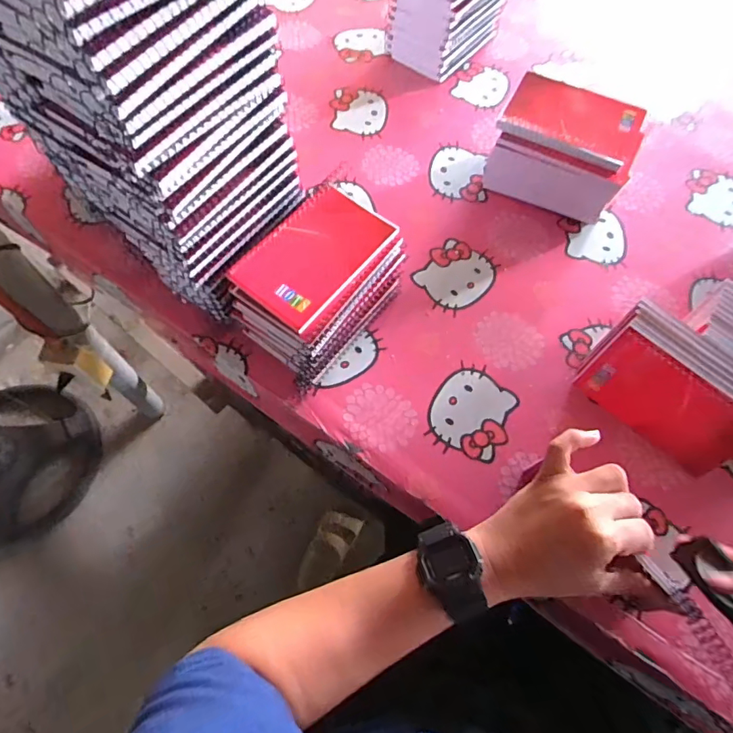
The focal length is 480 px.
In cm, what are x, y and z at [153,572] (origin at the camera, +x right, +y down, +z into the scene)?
(-49.6, 47.9, 112.6)

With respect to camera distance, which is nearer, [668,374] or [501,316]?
[668,374]

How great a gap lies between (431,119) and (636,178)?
25.4 centimetres

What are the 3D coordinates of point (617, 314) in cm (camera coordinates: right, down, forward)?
(25.2, -5.2, 48.7)

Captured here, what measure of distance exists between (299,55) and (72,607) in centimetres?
115.6

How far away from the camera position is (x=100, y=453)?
1252 millimetres

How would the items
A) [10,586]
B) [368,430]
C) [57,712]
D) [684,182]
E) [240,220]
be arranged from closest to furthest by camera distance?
[240,220], [368,430], [684,182], [57,712], [10,586]

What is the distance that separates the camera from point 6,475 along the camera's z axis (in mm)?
1151

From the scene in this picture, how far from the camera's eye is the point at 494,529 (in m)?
0.34

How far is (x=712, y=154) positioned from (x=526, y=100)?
10.95 inches

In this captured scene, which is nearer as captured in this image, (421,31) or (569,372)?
(569,372)

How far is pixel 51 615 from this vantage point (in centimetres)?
105.0

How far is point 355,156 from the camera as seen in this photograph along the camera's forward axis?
0.57 m

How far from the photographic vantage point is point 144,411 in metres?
1.27

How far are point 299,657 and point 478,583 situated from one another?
12.2 centimetres

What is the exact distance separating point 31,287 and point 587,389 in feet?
2.67

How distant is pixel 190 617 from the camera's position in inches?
42.36

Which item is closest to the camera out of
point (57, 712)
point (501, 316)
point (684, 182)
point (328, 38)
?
point (501, 316)

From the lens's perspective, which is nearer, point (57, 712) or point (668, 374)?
point (668, 374)

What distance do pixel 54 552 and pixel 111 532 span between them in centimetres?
12.0

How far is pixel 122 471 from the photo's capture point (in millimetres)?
1241

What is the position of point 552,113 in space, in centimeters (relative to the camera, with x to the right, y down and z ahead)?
(19.2, -26.0, 49.8)

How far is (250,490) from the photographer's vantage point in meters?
1.25
